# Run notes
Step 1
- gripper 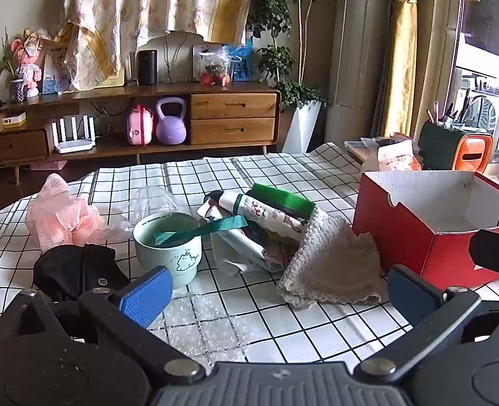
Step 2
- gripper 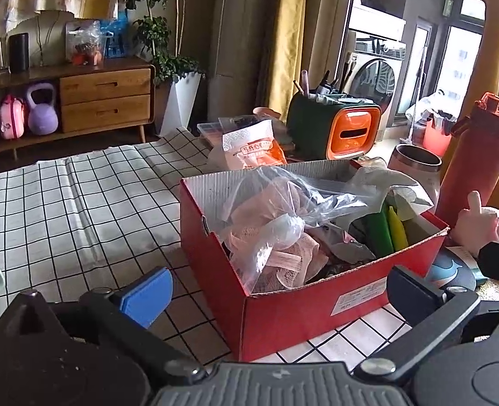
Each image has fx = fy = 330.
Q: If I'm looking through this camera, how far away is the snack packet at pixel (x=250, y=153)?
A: 582 mm
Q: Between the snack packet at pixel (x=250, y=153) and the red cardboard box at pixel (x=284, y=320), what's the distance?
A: 351 mm
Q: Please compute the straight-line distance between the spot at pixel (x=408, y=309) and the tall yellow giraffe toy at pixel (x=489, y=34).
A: 1182 mm
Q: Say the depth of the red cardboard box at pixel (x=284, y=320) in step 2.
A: 292 mm
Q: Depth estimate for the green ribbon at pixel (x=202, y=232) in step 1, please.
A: 407 mm
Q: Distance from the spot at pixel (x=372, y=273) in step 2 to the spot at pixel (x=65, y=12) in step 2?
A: 1825 mm
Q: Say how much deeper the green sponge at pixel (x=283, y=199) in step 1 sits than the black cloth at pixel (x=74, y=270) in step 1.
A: 117 mm
